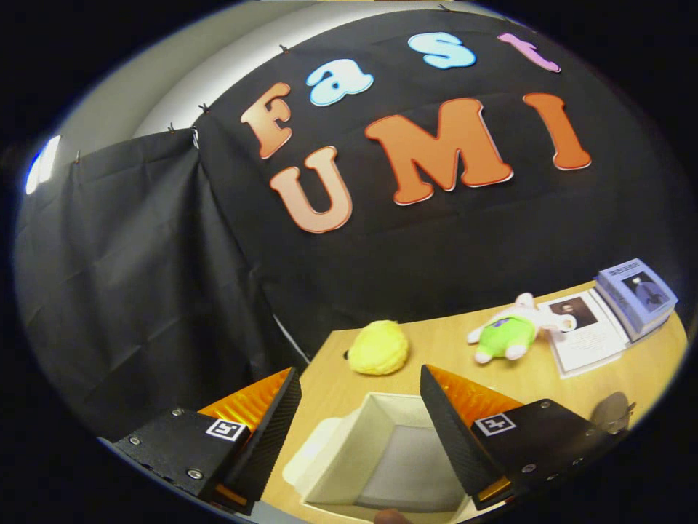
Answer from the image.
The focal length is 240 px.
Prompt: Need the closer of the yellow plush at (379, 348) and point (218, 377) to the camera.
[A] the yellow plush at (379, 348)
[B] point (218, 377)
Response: A

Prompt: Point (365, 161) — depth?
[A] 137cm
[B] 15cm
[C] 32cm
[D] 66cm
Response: D

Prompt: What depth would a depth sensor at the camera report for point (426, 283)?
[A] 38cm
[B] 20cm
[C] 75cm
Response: C

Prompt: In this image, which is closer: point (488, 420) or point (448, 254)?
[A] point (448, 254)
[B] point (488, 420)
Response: B

